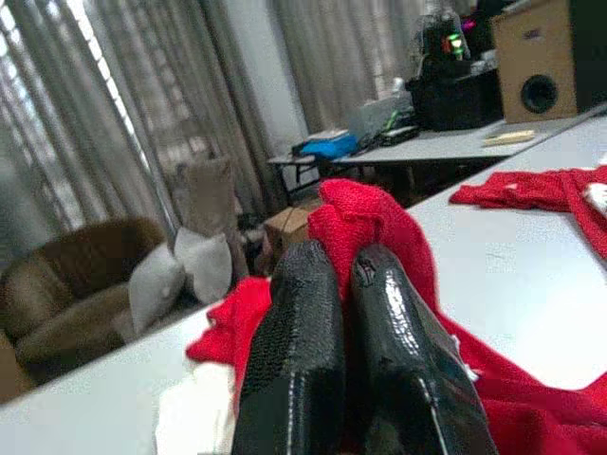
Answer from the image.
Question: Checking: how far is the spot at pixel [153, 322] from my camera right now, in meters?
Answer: ~1.234 meters

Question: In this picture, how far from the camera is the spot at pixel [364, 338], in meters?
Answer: ~0.066 meters

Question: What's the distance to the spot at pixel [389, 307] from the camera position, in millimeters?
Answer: ~67 millimeters

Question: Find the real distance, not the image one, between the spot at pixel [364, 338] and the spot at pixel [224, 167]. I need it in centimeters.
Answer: ~130.2 centimeters

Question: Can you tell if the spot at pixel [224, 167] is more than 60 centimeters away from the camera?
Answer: yep

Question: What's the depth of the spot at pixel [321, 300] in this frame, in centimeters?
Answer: ~6.8 centimeters

